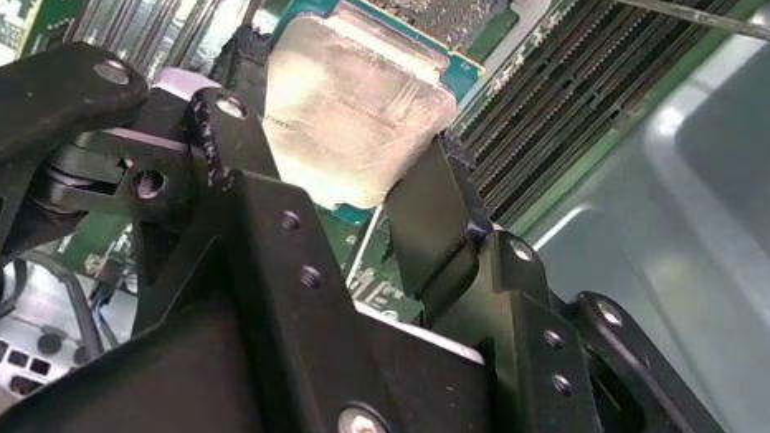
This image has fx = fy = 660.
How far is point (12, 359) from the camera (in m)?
0.283
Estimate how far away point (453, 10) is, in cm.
18.8
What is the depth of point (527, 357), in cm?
8.7
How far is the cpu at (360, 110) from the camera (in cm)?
15.5
